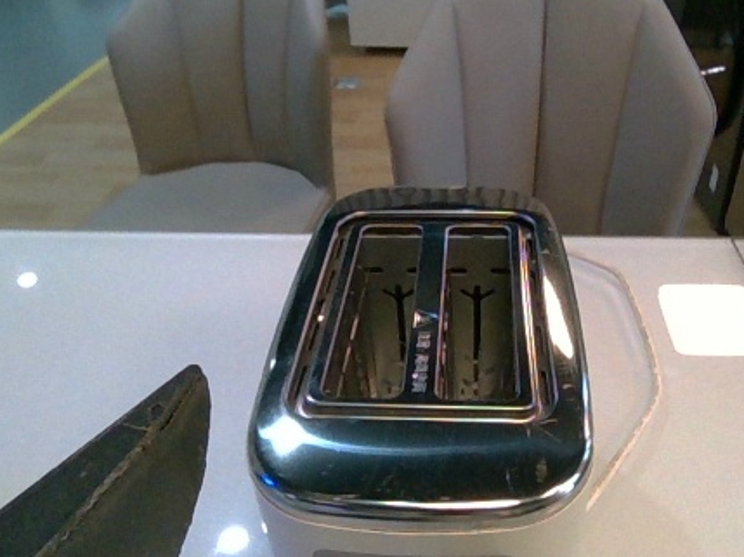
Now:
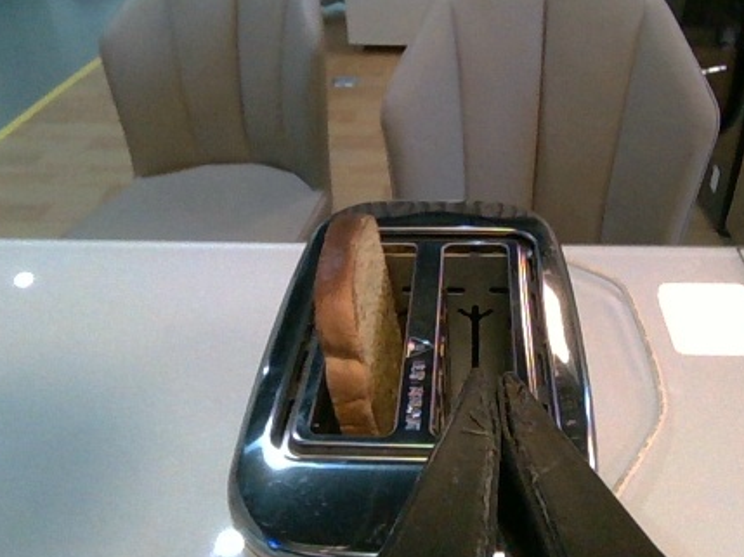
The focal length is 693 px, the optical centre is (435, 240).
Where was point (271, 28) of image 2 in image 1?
[276, 28]
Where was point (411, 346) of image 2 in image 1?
[418, 318]
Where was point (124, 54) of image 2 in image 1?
[130, 54]
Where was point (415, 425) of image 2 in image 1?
[421, 388]
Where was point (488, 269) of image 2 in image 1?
[489, 251]
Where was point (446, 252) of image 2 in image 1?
[450, 234]
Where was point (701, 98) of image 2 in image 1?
[698, 96]
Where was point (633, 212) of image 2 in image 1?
[632, 208]
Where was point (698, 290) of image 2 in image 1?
[693, 279]
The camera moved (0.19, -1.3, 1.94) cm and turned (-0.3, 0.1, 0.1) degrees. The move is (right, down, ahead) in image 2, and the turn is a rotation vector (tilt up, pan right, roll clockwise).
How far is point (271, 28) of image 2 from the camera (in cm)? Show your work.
Same point in image 1: (276, 28)
Lens distortion: small
Without the rotation = (276, 28) rotated by (0.3, -0.1, -0.1) degrees = (274, 24)
Disparity in y = 24 - 28 = -4 px, too small to triangulate
Depth ~ 137.5 cm
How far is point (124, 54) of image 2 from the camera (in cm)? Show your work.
Same point in image 1: (130, 54)
Lens distortion: small
Without the rotation = (130, 54) rotated by (0.3, -0.1, -0.1) degrees = (128, 50)
Disparity in x = 128 - 124 = 4 px, too small to triangulate
Depth ~ 138.3 cm
